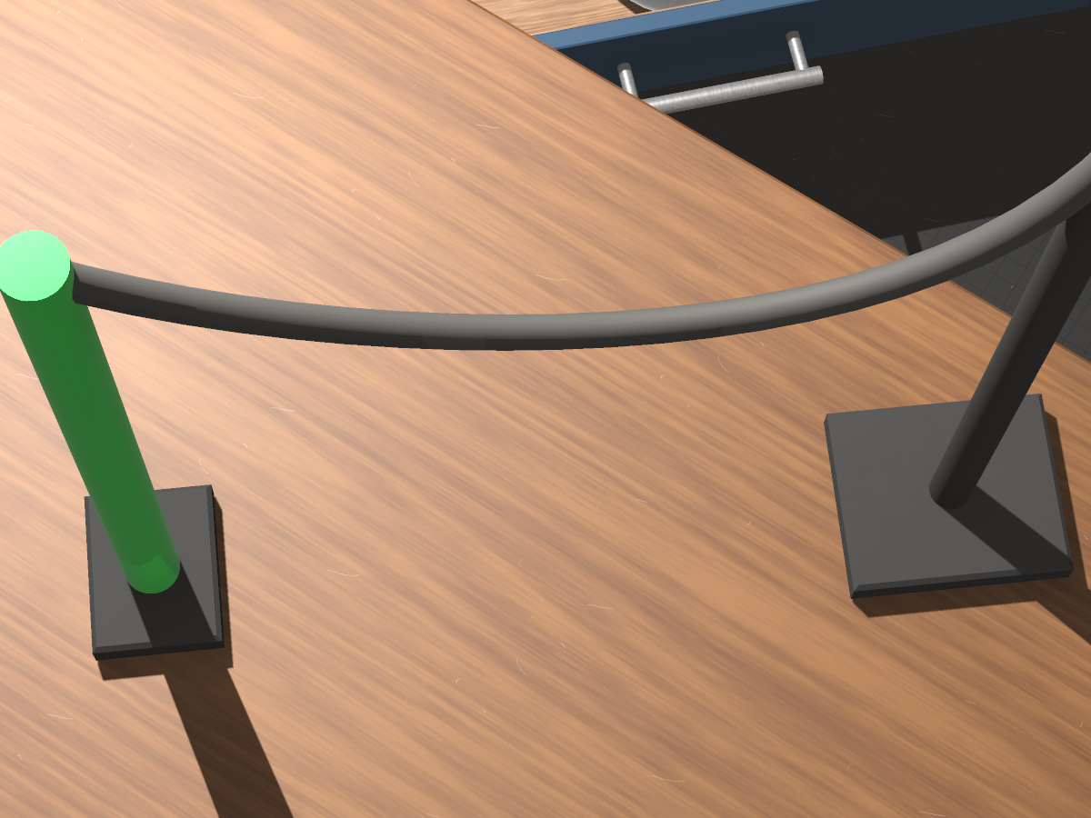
If you measured straight from the spot at pixel (x=1005, y=504) to the spot at pixel (x=96, y=575) with a ruler, what would you get? Tell me briefly. -> Estimated: 14.7 inches.
Calculate the distance from the spot at pixel (x=1012, y=574) to the spot at pixel (x=834, y=470). Tell me briefly. -> Estimated: 3.3 inches.
What depth does the camera see the spot at pixel (x=575, y=408) at? Tell me briefly. -> Approximately 44.6 inches.
Please give distance of the spot at pixel (x=175, y=610) from the spot at pixel (x=165, y=425). Tell me briefly. -> It's about 3.4 inches.
What's the z-distance of the spot at pixel (x=175, y=610) from the camera? Tell me briefly. -> It's 42.7 inches away.
How far does the spot at pixel (x=1005, y=504) lie from the point of view of this shot? Tell me briefly. -> It's roughly 43.6 inches from the lens.
At what distance from the camera does the spot at pixel (x=165, y=425) appear? Tell me briefly. -> Maybe 44.3 inches.
